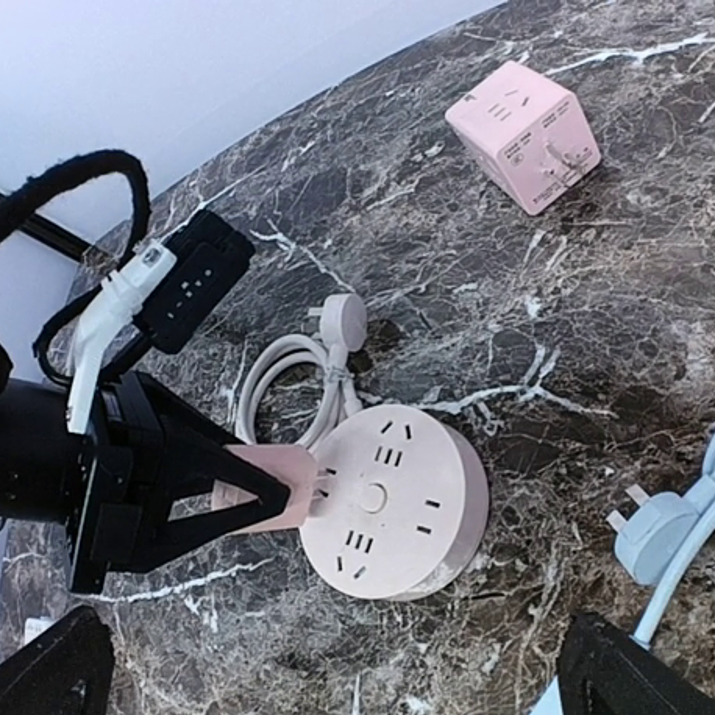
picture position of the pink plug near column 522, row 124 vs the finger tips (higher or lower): higher
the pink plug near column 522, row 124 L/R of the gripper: right
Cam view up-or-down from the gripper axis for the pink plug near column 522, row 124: up
